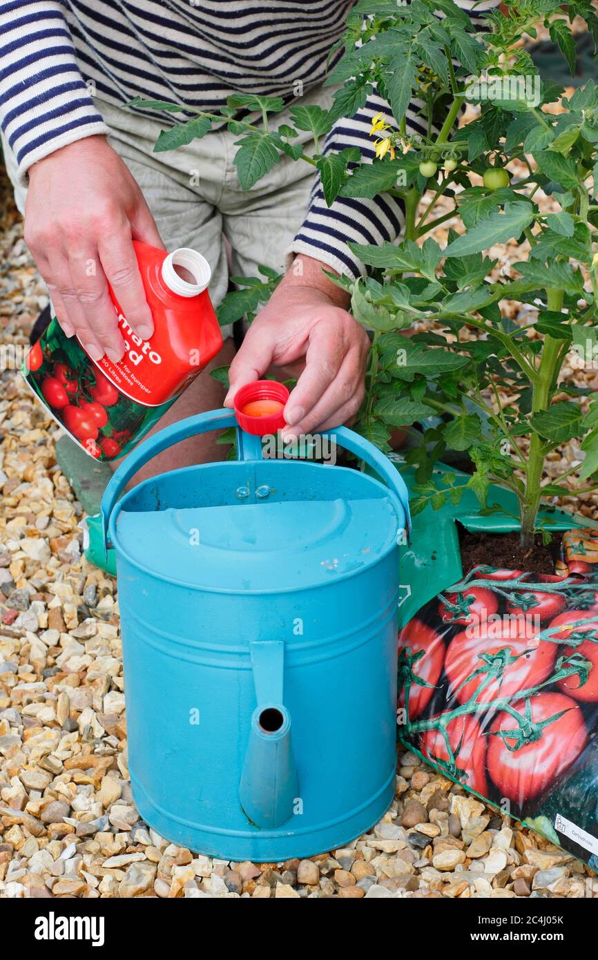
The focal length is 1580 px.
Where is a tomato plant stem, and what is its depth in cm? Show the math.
Pixel: (536, 440)
Edges: (524, 549), (555, 290)
Span in pixels = sqrt((555 - 524)**2 + (549 - 290)**2) = 261 px
Actual span ~ 23.5 cm
Depth = focal length * actual span / span in pixels = 1580 * 23.5 / 261 = 142.3 cm
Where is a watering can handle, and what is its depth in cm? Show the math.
Pixel: (245, 452)
Edges: (121, 464), (383, 455)
Span in pixels = sqrt((383 - 121)**2 + (464 - 455)**2) = 262 px
Actual span ~ 22.0 cm
Depth = focal length * actual span / span in pixels = 1580 * 22.0 / 262 = 132.7 cm
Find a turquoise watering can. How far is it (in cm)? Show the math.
Pixel: (259, 644)
Edges: (228, 410), (267, 859)
Span in pixels = sqrt((267 - 228)**2 + (859 - 410)**2) = 451 px
Actual span ~ 35.8 cm
Depth = focal length * actual span / span in pixels = 1580 * 35.8 / 451 = 125.4 cm
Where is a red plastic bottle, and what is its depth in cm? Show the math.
Pixel: (140, 359)
Edges: (69, 432), (209, 269)
Span in pixels = sqrt((209 - 69)**2 + (432 - 269)**2) = 215 px
Actual span ~ 18.4 cm
Depth = focal length * actual span / span in pixels = 1580 * 18.4 / 215 = 135.2 cm
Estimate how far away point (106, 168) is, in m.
1.360
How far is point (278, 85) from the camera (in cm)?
164.4
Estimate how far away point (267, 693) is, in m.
1.181
